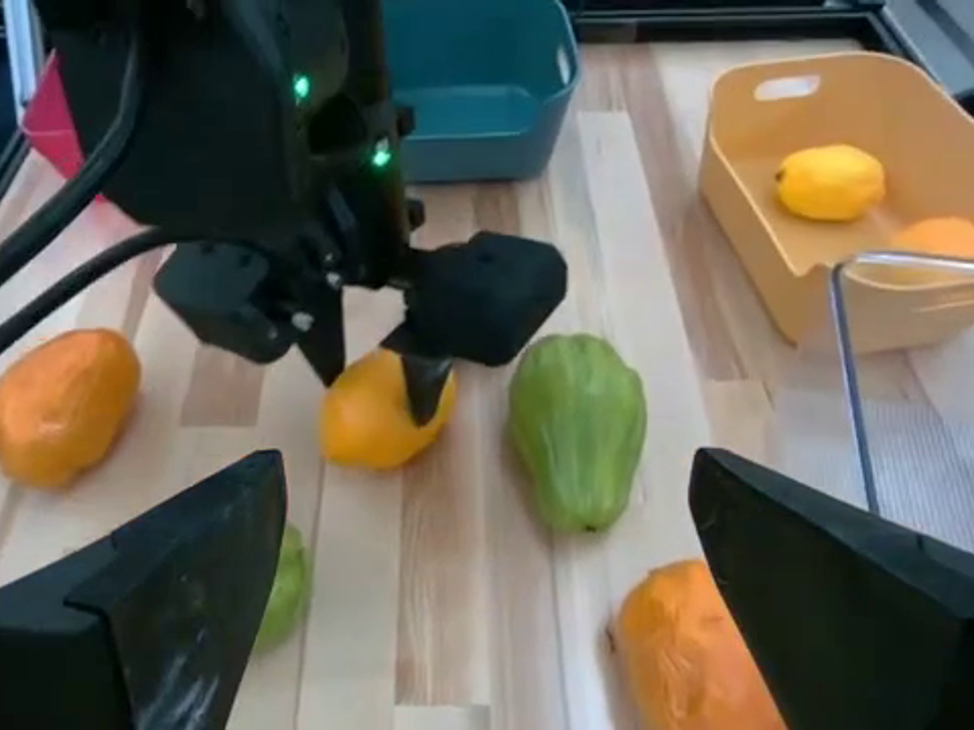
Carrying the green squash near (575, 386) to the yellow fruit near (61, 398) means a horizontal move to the left in the frame.
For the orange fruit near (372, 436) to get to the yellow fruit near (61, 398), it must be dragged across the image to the left.
